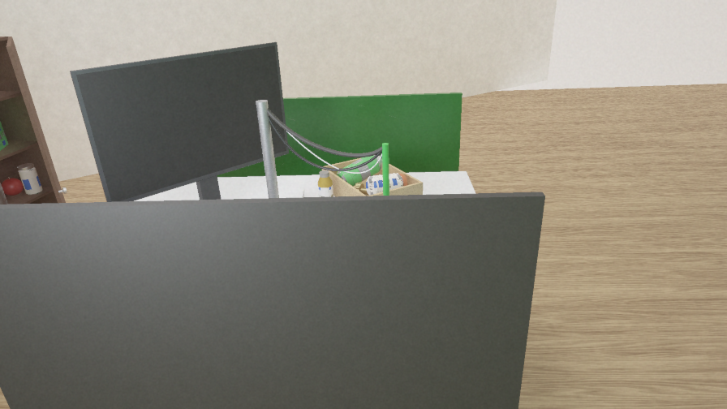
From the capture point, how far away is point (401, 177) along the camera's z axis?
5.003ft

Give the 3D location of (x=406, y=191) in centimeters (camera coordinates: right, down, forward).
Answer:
(13.0, -4.0, 149.7)

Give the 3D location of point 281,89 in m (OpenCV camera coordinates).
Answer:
(-0.246, -0.343, 1.491)

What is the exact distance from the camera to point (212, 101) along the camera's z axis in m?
1.354

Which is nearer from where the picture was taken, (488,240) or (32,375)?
(488,240)

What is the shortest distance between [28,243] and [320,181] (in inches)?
30.25

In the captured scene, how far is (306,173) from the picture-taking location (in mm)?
2062

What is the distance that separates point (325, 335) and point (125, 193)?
24.85 inches

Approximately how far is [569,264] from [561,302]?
336 mm

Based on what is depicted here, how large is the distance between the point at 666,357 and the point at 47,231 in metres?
2.023

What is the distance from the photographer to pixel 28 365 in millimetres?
1168

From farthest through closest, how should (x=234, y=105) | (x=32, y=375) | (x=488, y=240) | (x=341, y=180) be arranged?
(x=341, y=180)
(x=234, y=105)
(x=32, y=375)
(x=488, y=240)

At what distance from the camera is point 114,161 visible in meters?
1.227

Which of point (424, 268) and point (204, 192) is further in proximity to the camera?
point (204, 192)

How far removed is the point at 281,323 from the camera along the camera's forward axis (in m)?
1.093

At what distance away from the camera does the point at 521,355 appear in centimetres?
111.2

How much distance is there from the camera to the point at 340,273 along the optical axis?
1033mm

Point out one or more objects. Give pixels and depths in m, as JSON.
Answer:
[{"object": "monitor", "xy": [179, 118], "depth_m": 1.306}, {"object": "jar", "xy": [376, 182], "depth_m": 1.479}, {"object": "bottle", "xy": [324, 184], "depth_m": 1.530}]
